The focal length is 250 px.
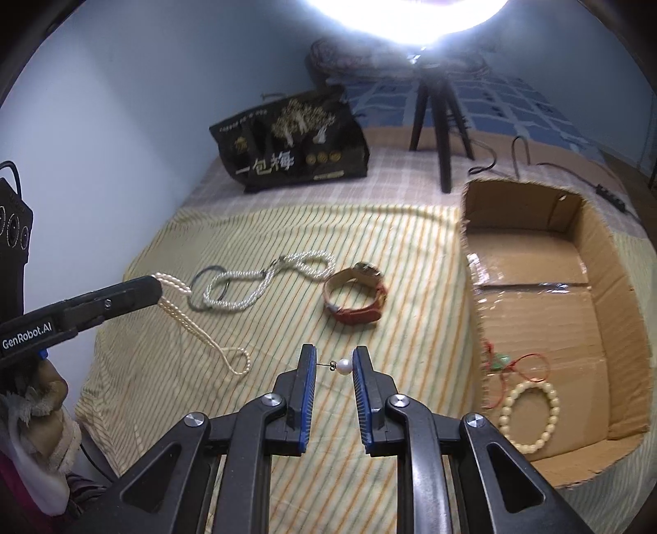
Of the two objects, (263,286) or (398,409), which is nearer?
(398,409)

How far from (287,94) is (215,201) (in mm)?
625

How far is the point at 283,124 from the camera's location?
31.0 centimetres

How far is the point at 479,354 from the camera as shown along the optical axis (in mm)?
137

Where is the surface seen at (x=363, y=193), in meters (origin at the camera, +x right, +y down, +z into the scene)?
(0.046, -0.129, 0.335)

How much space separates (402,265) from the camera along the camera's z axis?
0.251 meters

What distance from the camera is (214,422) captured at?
0.070 metres

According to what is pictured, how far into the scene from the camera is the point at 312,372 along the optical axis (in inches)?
3.92

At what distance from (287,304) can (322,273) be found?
0.050 m

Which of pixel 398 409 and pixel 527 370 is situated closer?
pixel 398 409

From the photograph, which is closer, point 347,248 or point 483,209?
point 483,209

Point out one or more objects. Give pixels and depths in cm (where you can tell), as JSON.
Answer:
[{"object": "thin pearl strand", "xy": [193, 325]}, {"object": "cardboard box", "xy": [596, 263]}, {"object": "striped sheet", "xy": [403, 263], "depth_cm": 25.2}, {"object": "cream bead bracelet", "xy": [530, 415]}, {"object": "red-strapped watch", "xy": [355, 294], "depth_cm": 24.9}, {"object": "pearl stud earring", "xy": [343, 366], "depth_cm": 12.1}]

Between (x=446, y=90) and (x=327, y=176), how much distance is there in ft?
0.738

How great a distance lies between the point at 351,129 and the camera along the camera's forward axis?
0.978 feet

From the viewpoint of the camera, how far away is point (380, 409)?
0.075 meters

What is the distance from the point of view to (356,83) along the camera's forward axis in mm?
796

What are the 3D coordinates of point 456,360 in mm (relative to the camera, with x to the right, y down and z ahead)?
(105, 62, 185)

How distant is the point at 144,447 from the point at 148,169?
51.9 cm
